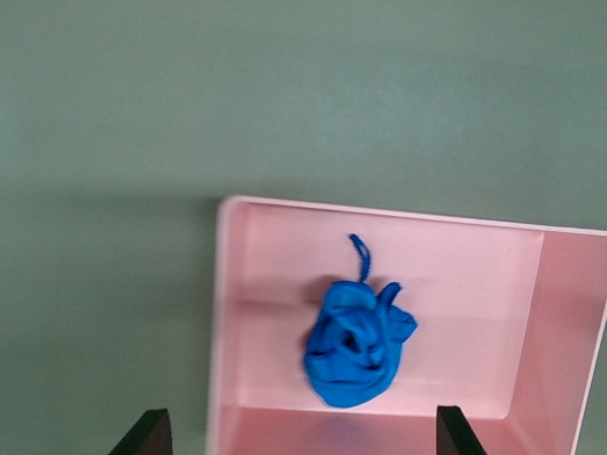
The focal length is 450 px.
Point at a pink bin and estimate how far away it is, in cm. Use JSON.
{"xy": [482, 295], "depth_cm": 46.6}
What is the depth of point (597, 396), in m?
0.502
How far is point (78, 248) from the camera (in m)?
0.421
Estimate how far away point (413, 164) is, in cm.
43.0
